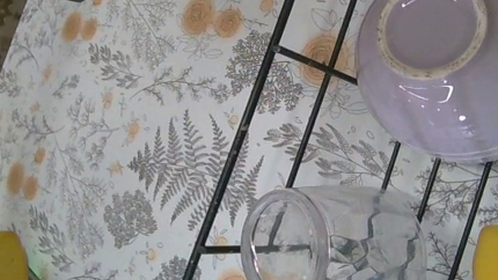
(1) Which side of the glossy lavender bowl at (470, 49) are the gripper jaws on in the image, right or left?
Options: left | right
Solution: left
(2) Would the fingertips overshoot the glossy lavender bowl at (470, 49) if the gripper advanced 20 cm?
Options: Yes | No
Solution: Yes
